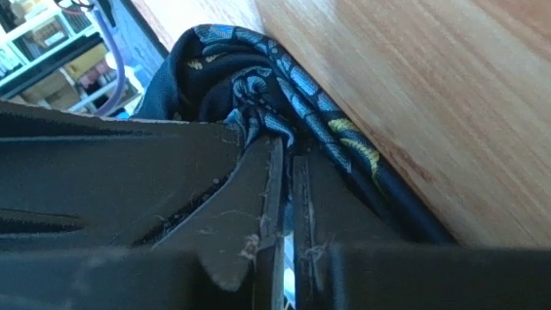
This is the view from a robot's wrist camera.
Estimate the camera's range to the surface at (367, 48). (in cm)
9.5 cm
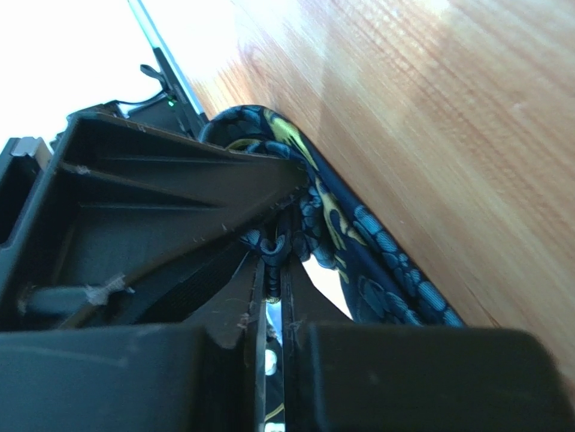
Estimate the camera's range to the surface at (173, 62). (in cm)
42.6 cm
